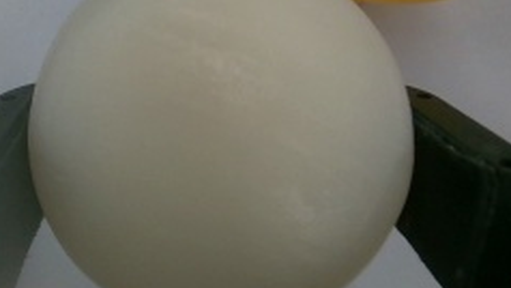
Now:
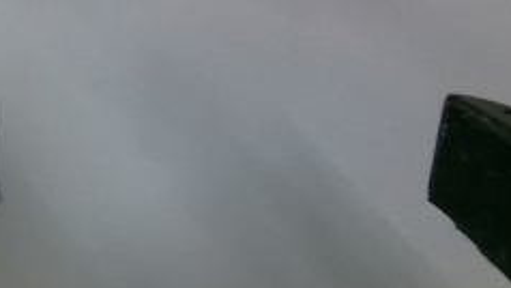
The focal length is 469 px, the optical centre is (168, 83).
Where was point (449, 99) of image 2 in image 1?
on the gripper
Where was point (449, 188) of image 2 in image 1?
on the gripper
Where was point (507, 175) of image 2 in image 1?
on the gripper
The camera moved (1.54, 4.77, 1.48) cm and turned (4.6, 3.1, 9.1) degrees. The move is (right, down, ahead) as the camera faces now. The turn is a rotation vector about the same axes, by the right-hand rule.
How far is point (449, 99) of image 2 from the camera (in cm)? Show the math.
Match in image 1: it moves with the camera, so can't triangulate
Depth ≈ 8.6 cm
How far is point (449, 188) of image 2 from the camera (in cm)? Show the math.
Match in image 1: it moves with the camera, so can't triangulate
Depth ≈ 8.6 cm
